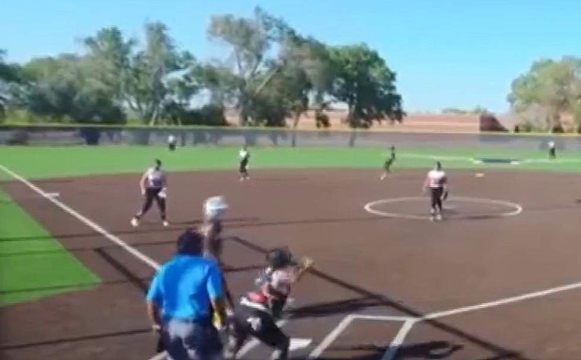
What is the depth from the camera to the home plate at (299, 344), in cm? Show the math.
Edge pixels: (290, 341), (311, 341)
Real size across the view ≈ 24.5 cm
Apparent size = 311 - 290 = 21 px
Focal length ≈ 810 px
Distance = focal length · real size / apparent size = 810 · 24.5 / 21 = 945.0 cm
